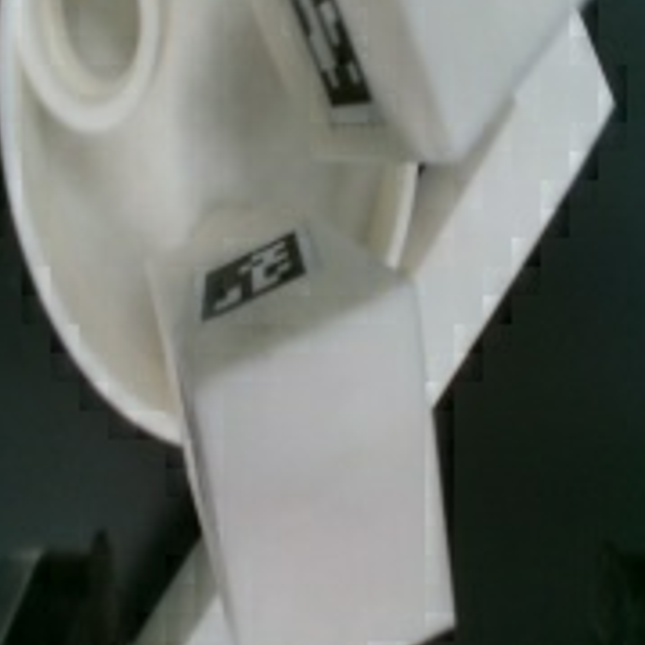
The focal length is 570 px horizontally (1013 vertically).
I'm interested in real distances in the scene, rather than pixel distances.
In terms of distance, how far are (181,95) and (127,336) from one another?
1.60 inches

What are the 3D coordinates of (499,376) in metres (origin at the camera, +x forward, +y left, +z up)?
(0.195, -0.060, -0.010)

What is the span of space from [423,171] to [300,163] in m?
0.04

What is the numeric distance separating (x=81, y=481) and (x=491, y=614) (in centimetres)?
14.5

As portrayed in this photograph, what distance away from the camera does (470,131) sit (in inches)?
3.32

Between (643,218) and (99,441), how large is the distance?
7.20 inches

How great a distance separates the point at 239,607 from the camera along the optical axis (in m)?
0.09

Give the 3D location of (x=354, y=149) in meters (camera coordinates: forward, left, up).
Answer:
(0.116, -0.007, 0.020)

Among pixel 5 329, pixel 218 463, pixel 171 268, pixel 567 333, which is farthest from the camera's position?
pixel 567 333

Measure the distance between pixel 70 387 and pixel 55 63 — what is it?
0.204 feet

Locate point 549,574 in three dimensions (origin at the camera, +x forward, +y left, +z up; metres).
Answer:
(0.212, -0.083, -0.052)

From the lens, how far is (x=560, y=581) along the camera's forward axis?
0.699ft

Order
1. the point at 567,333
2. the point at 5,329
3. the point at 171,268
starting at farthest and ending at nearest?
1. the point at 567,333
2. the point at 5,329
3. the point at 171,268

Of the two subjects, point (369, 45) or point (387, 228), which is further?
point (387, 228)

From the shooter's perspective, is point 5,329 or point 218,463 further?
point 5,329

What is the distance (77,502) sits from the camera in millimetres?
183

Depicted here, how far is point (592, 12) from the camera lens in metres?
0.18

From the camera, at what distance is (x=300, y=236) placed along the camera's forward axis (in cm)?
12.4

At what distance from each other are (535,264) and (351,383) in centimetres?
12.2

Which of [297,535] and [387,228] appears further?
[387,228]

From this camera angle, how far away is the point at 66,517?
183mm

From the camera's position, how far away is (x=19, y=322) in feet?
0.56

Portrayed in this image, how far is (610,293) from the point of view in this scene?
0.20 m
